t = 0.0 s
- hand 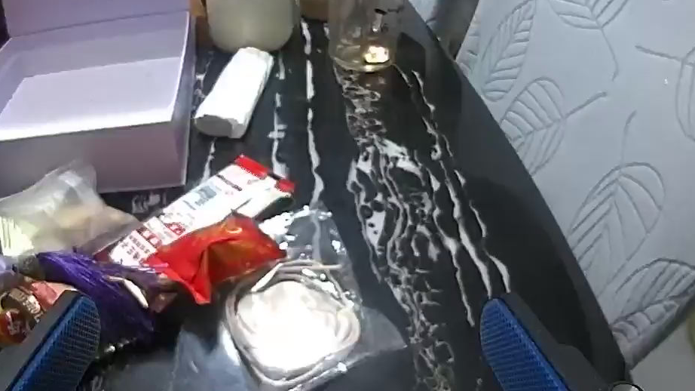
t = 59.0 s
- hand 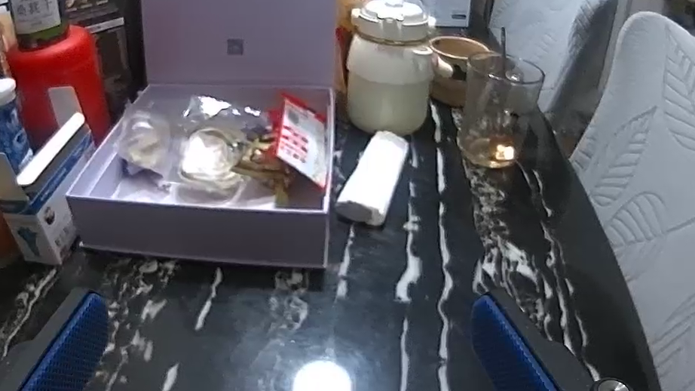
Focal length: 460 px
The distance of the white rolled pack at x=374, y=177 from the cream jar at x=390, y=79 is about 4.5 in.
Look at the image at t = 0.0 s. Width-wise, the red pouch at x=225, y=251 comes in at 1.3 in.
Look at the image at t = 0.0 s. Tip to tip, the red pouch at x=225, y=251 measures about 2.3 in.
